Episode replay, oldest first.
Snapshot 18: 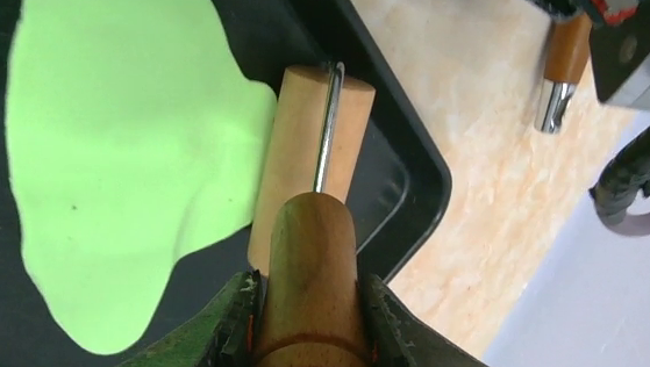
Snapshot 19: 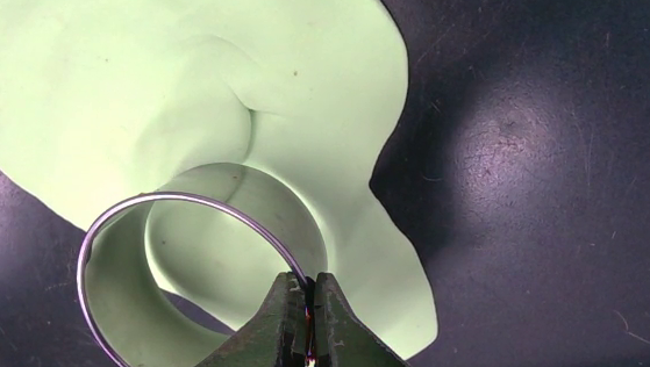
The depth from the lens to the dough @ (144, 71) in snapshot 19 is 16.0 centimetres.
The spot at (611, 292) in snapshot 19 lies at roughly 16.0 centimetres from the camera.
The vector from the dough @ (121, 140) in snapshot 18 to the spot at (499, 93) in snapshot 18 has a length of 24.1 centimetres.
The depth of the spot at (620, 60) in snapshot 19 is 13.8 centimetres.
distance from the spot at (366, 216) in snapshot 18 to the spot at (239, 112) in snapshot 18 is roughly 12.2 centimetres
